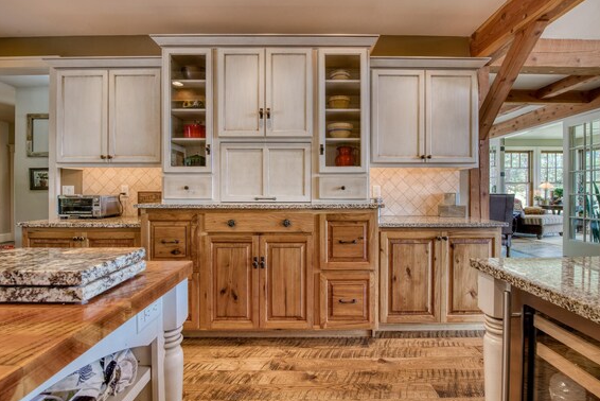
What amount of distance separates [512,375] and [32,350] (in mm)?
1348

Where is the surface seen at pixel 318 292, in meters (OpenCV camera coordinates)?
(0.15, 0.72, 2.59)

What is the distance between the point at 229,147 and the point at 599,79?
515 cm

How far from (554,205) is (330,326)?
10.3 meters

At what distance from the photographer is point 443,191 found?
3.27 metres

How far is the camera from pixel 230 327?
8.54 ft

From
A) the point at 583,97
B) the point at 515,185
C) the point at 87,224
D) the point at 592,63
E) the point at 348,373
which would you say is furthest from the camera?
the point at 515,185

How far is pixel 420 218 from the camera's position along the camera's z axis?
3.06 m

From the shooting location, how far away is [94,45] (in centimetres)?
319

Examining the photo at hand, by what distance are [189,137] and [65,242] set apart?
1321 mm

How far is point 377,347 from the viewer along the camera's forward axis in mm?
2541

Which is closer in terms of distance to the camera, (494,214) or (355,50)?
(355,50)

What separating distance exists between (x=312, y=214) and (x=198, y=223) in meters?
0.90

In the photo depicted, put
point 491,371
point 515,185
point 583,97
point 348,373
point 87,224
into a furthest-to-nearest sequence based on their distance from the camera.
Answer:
point 515,185 → point 583,97 → point 87,224 → point 348,373 → point 491,371

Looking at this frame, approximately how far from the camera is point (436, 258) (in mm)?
2679

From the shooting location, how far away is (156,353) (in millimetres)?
1064

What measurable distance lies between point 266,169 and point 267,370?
1.50 m

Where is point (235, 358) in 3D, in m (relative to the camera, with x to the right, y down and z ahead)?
(-0.47, 1.15, 2.43)

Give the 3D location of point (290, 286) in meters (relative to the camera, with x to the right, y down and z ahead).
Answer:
(-0.07, 0.68, 2.59)

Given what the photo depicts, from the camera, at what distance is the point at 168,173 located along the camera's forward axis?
274cm

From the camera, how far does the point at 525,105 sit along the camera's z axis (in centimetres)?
555

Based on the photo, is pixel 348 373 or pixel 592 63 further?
pixel 592 63

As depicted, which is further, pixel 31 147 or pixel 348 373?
pixel 31 147
